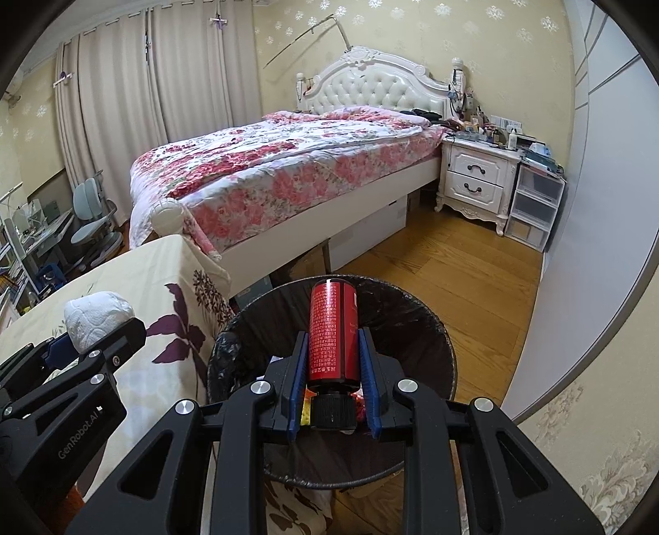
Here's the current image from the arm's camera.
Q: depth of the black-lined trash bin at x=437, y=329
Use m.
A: 0.271 meters
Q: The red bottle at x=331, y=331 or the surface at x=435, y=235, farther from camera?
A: The surface at x=435, y=235
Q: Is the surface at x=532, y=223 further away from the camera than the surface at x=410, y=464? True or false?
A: True
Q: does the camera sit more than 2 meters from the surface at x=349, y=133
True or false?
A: False
